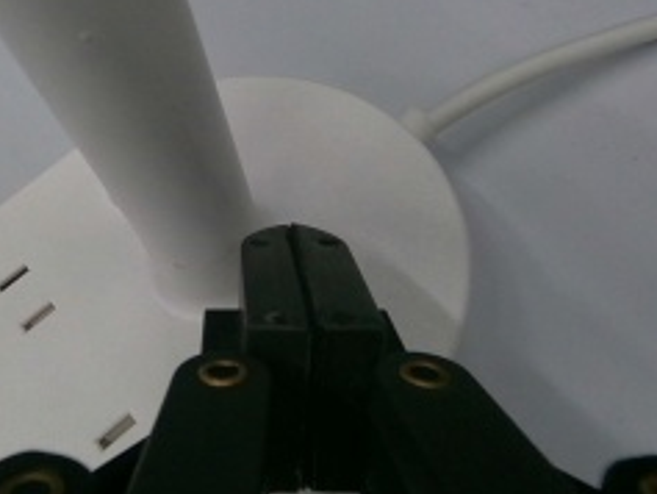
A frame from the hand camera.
Operator: I need to know: is the post located at (84, 51) over 10 cm from the camera?
[A] Yes
[B] No
Robot: B
Operator: the spot at (126, 148) further than 4 cm from cam
[A] Yes
[B] No
Robot: A
Operator: please estimate depth for the spot at (575, 56)
[A] 17.6 cm
[B] 180.7 cm
[C] 83.1 cm
[D] 38.3 cm
Robot: A
